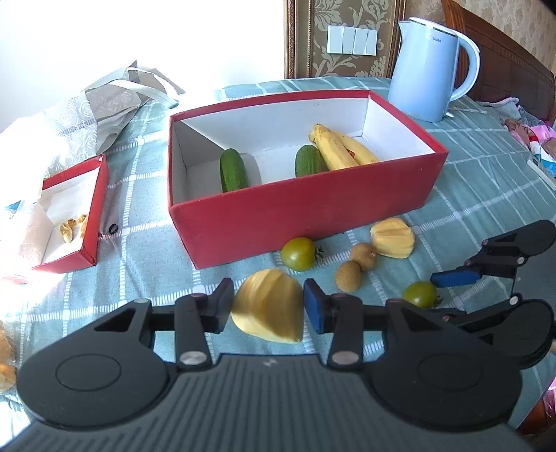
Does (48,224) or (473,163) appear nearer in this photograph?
(48,224)

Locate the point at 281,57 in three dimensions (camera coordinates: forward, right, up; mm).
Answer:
(644, 36, 470)

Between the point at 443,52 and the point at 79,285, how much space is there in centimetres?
74.4

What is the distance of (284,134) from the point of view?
1.242ft

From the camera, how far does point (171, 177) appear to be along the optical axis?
23.2cm

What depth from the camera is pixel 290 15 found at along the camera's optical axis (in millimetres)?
512

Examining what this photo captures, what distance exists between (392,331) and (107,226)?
0.350m

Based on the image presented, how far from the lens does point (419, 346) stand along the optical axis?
5.7cm

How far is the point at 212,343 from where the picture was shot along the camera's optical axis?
0.216m

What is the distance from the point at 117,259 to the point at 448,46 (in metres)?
0.693

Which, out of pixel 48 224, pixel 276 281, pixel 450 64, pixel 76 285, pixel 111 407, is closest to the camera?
pixel 111 407

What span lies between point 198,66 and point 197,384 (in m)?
0.799

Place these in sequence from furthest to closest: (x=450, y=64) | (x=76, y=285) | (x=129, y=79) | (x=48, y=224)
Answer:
(x=129, y=79)
(x=450, y=64)
(x=48, y=224)
(x=76, y=285)

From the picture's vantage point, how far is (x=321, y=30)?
22.47 inches

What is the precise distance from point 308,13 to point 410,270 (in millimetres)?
664

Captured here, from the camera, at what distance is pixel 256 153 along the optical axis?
387 mm

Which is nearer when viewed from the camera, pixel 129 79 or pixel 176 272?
pixel 176 272

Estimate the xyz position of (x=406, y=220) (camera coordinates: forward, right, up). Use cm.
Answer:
(30.1, 17.7, 0.0)

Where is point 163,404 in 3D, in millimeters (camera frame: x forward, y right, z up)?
(42, -23, -40)

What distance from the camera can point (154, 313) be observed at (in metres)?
0.089

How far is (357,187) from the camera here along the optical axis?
0.239m

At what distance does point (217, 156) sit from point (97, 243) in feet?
0.699

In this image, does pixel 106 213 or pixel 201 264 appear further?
pixel 106 213
